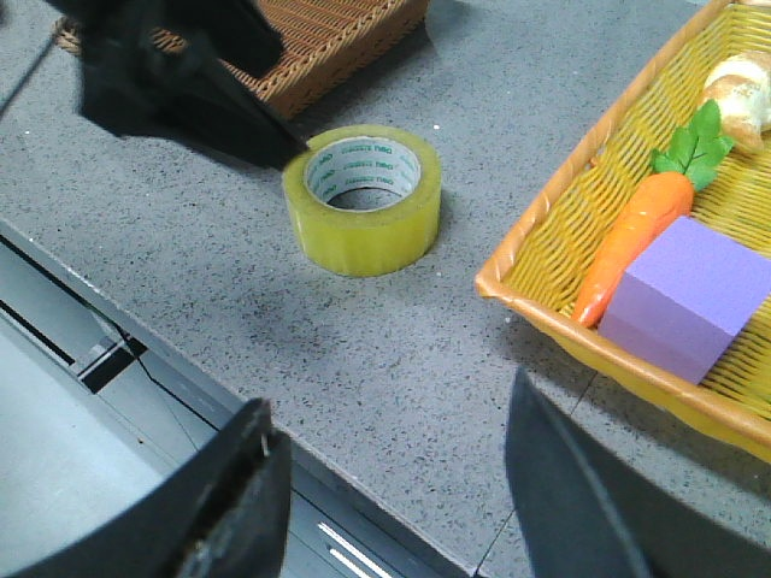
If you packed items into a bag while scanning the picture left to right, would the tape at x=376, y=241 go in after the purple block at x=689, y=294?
No.
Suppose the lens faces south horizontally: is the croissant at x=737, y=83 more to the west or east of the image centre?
West.
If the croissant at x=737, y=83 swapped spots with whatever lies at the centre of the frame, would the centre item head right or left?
Right.
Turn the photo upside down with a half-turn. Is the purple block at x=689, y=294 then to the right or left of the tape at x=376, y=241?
Left.
